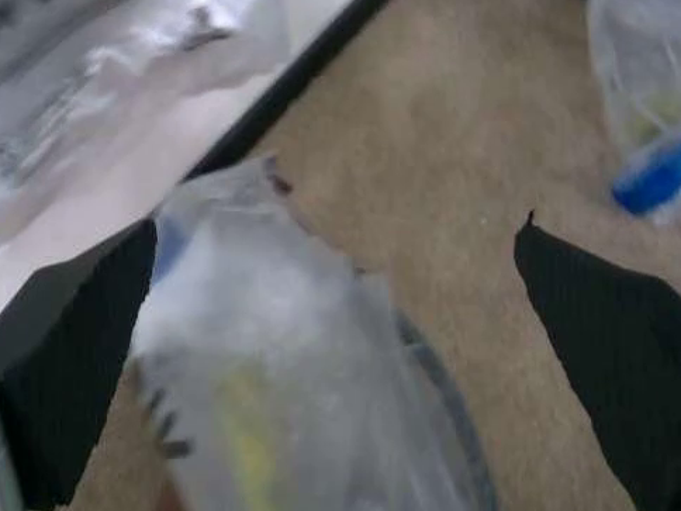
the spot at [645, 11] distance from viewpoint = 23 in
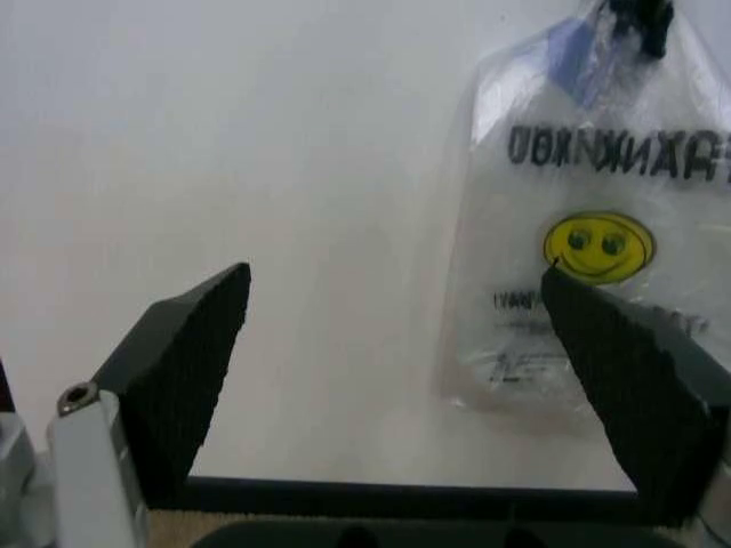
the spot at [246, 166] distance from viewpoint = 18 in
